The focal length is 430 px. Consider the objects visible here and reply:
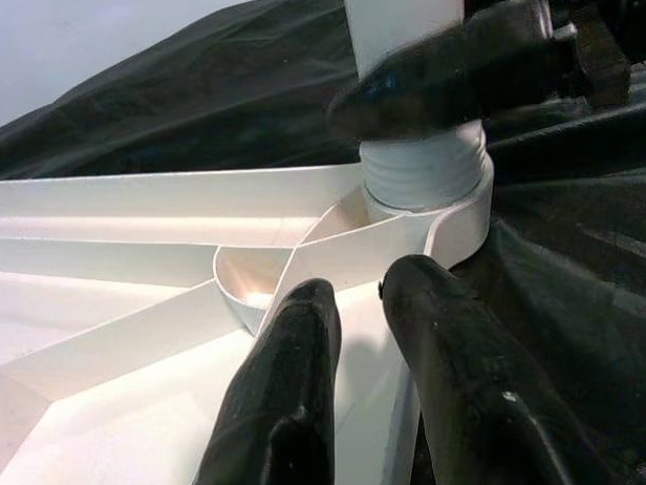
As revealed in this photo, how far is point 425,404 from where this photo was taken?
0.241 feet

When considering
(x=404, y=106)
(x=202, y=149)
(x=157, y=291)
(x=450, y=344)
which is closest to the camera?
(x=450, y=344)

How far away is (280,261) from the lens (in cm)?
17.2

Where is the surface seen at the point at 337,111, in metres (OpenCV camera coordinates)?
(0.005, -0.044, 0.143)

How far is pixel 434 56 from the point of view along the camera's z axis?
11.1 centimetres

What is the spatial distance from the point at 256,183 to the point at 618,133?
16.6 centimetres

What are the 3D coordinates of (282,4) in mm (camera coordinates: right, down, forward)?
(-40, -234, 413)

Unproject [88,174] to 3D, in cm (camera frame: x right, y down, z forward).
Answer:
(-16.9, -4.9, 30.5)

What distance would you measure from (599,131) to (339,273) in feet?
0.421

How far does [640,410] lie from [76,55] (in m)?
0.594

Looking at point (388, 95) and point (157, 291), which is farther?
point (157, 291)

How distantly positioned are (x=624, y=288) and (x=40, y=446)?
0.737 feet

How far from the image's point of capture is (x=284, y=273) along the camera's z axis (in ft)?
0.510

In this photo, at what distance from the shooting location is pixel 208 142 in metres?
0.286

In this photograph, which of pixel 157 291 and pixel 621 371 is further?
pixel 157 291

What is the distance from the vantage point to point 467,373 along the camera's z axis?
2.40 inches

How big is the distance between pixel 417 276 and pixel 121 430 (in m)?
0.139

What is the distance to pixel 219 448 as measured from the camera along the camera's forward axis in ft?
0.186

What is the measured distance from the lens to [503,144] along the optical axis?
0.191 metres

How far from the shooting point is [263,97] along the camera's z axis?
29.3 centimetres

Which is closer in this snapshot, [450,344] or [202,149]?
[450,344]

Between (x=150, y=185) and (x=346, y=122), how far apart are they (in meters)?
0.144

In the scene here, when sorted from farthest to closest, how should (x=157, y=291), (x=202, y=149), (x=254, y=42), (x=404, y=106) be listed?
(x=254, y=42) → (x=202, y=149) → (x=157, y=291) → (x=404, y=106)
